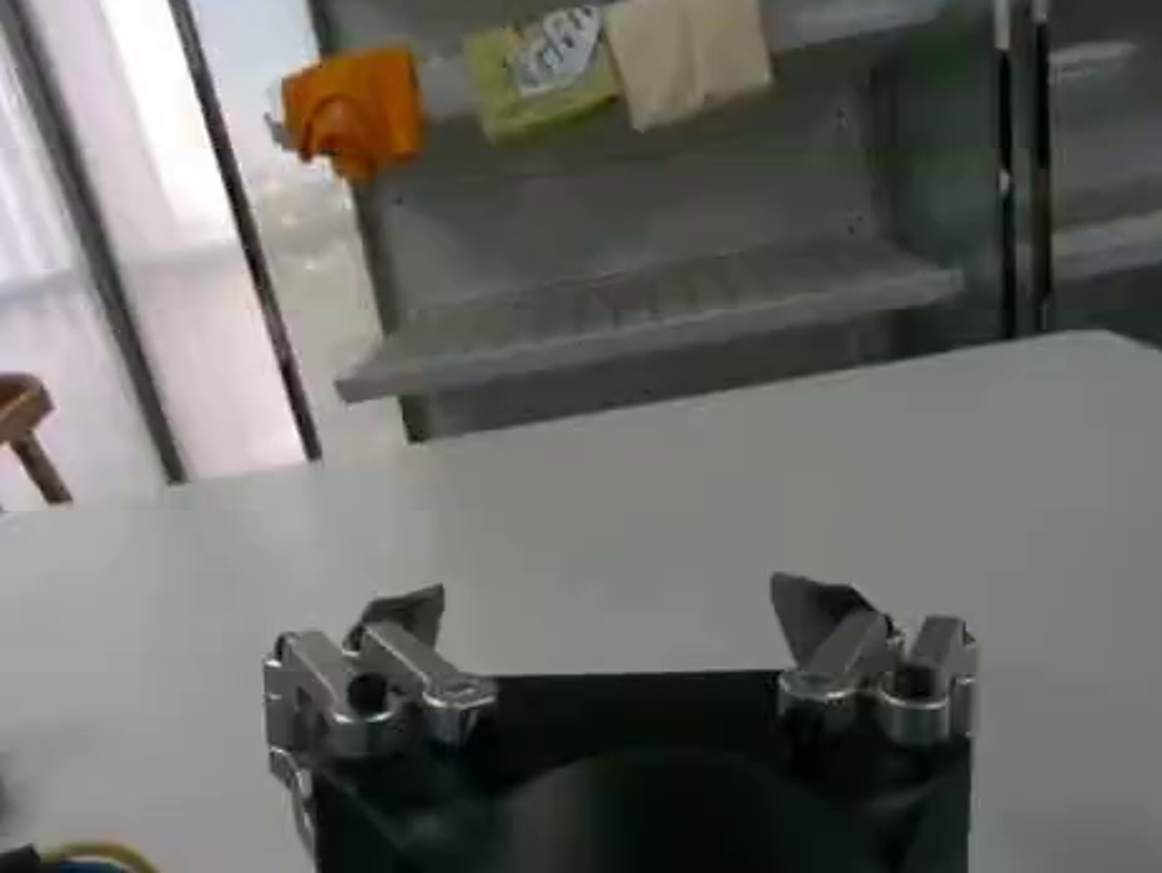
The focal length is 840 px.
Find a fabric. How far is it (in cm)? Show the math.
Pixel: (687, 41)
Opposite edges: (618, 70), (761, 30)
Size in pixels = √((761 - 618)² + (70 - 30)²) = 148 px
Real size ≈ 18.8 cm
Distance from the camera = focal length × real size / size in pixels = 840 × 18.8 / 148 = 106.7 cm
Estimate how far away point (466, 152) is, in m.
1.47
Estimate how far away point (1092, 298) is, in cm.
140.1
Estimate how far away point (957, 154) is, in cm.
113.7
